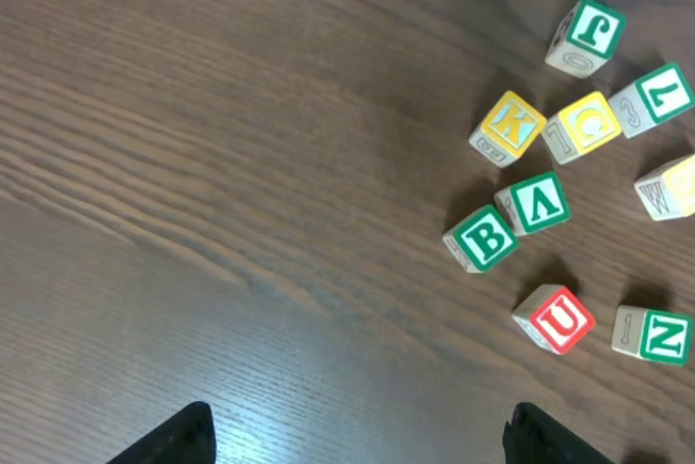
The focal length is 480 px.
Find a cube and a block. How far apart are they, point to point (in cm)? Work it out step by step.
Cube: at (682, 187), depth ≈ 28.2 cm
Block: at (656, 97), depth ≈ 28.1 cm
Gap in the image plane ≈ 5.6 cm
Depth gap = 28.2 - 28.1 = 0.1 cm
Distance = √(gap in the image plane² + depth gap²) = √(5.6² + 0.1²) = 5.6 cm
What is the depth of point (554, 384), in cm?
30.8
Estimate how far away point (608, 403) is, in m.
0.308
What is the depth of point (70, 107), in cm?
30.5
